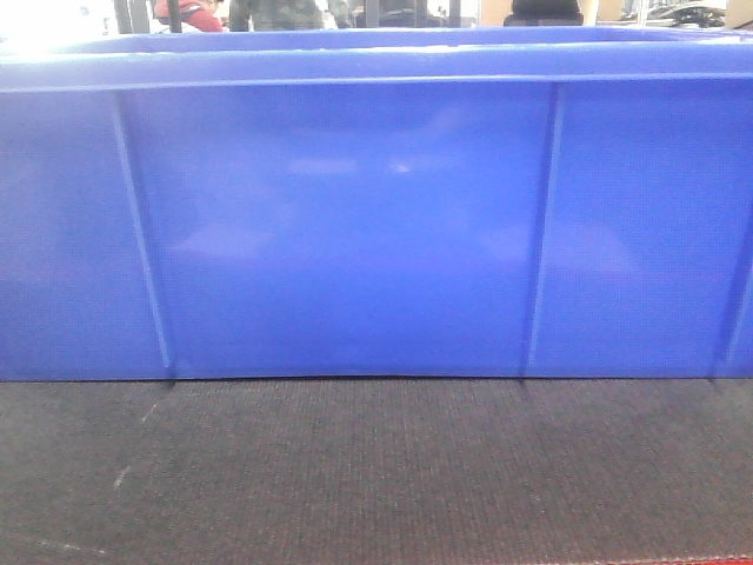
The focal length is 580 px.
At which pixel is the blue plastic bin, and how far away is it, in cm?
(466, 203), 27.4 cm
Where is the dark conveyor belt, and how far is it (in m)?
(279, 469), 0.261 m
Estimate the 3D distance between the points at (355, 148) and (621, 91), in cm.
12.1
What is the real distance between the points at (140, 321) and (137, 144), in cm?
9.5
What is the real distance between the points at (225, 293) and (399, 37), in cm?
36.4
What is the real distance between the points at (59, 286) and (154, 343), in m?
0.056
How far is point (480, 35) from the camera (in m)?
0.551
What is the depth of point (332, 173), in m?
0.269
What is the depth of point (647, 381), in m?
0.315
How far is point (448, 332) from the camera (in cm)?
30.4
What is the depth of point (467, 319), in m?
0.301
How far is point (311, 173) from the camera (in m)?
0.269
